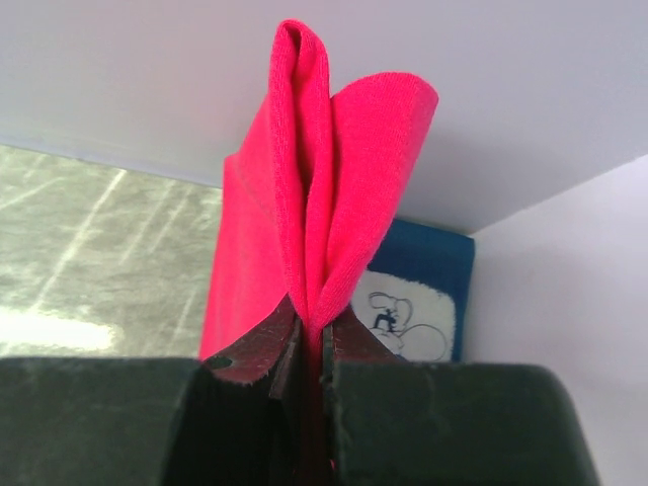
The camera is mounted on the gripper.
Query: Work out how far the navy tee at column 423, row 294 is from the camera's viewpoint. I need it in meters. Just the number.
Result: 0.396
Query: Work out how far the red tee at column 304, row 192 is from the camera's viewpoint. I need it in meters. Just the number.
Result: 0.120
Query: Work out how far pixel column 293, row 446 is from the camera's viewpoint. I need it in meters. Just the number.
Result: 0.080
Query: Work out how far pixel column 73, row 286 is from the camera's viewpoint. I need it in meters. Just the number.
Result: 0.337
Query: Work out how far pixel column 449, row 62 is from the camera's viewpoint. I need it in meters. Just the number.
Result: 0.196
